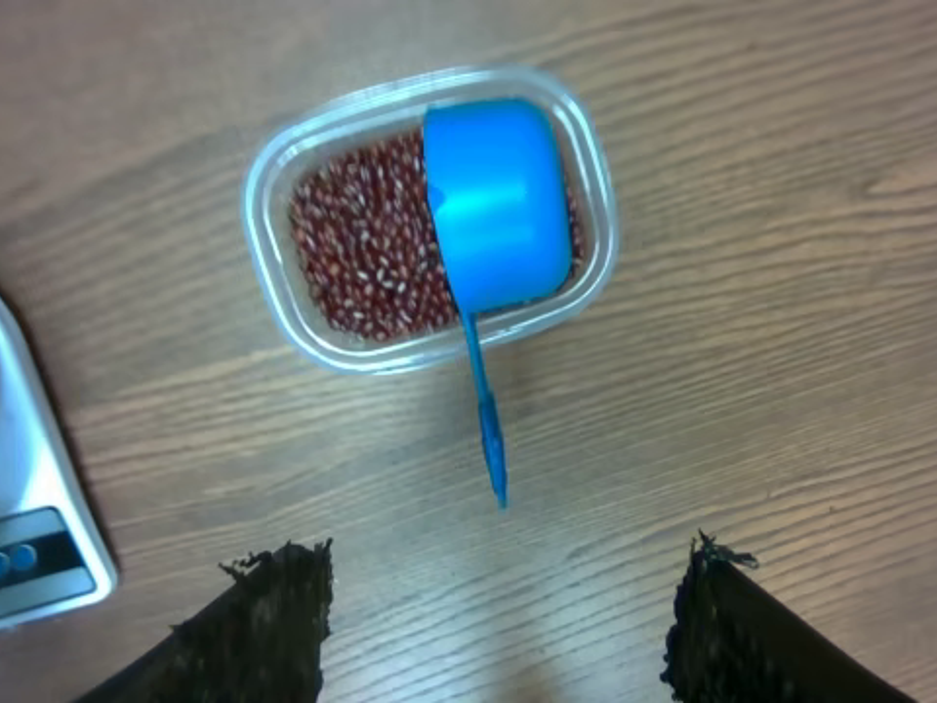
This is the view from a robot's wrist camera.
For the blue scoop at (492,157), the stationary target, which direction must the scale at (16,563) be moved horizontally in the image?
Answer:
right
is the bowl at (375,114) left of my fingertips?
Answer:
yep
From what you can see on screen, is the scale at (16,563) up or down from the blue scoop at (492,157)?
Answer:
down
